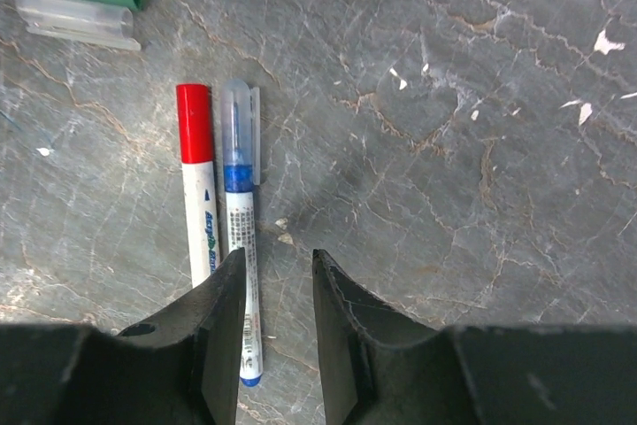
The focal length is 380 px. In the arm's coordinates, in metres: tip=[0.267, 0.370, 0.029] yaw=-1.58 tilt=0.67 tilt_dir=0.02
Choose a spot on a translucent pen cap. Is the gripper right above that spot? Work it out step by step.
Translucent pen cap: at (73, 19)
Spot straight below the gripper: (281, 242)
Offset right in the picture ≈ -0.080 m
Offset up in the picture ≈ 0.090 m
Picture right, in the arm's axes = (cos(yaw), sin(yaw)) = (cos(-1.58), sin(-1.58)) = (-0.009, -1.000)
Picture up, in the arm's axes = (-sin(yaw), cos(yaw)) = (1.000, -0.009)
Move = offset right × picture right + offset up × picture up = -0.080 × (-0.009, -1.000) + 0.090 × (1.000, -0.009) = (0.091, 0.079) m
Target = tip + move = (0.267, 0.370) + (0.091, 0.079) = (0.358, 0.449) m
Distance to move = √(0.091² + 0.079²) = 0.121 m
Lined up (within 0.02 m)? 0.121 ≥ 0.02, so no
